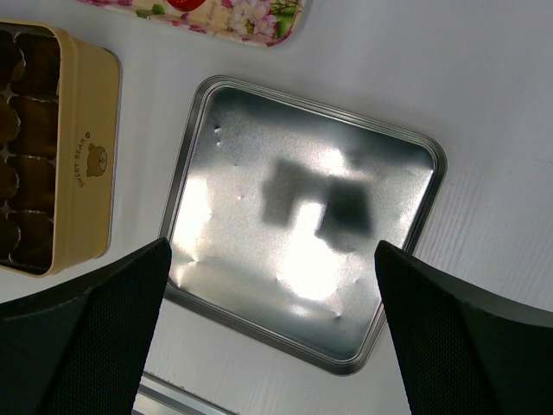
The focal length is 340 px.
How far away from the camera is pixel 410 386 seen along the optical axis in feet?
0.362

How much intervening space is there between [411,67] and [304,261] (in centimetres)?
15.5

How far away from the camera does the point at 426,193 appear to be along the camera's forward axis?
0.232m

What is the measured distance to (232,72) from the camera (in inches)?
9.96

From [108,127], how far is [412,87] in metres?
0.233

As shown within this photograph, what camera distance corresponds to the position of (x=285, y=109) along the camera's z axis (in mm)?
247

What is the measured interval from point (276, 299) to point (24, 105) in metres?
0.236

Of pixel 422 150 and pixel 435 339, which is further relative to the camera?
pixel 422 150

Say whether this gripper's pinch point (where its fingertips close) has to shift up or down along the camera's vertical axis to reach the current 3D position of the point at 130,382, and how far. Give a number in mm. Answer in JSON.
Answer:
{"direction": "down", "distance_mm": 39}

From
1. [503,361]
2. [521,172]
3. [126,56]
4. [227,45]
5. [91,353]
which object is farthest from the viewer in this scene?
[126,56]

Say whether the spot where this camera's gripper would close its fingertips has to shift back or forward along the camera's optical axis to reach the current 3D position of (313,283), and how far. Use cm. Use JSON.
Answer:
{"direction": "forward", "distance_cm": 11.1}

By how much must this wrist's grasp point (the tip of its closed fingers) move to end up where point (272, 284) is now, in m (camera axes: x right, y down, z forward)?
(-0.001, 0.044, 0.120)

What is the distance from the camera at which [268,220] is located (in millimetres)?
262

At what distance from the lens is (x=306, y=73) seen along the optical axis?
0.789 feet

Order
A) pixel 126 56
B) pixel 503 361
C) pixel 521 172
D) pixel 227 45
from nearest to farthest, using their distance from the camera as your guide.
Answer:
pixel 503 361 → pixel 521 172 → pixel 227 45 → pixel 126 56

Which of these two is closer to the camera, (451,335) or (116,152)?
(451,335)

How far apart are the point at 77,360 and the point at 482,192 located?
0.239 m

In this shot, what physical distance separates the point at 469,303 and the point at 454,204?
0.169 metres

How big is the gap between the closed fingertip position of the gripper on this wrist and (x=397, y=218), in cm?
12.6

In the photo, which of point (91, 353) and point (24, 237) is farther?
point (24, 237)

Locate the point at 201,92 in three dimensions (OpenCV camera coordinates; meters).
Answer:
(-0.058, -0.088, 0.259)

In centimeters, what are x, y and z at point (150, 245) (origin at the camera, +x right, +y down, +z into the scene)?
(-5.1, 1.5, 13.4)

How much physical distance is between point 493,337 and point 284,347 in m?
0.226

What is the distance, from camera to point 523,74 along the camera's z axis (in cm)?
21.0

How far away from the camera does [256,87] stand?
9.67 inches

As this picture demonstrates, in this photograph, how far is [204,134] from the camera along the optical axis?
0.264 meters

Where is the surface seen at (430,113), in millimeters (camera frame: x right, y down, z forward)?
(102, -62, 225)
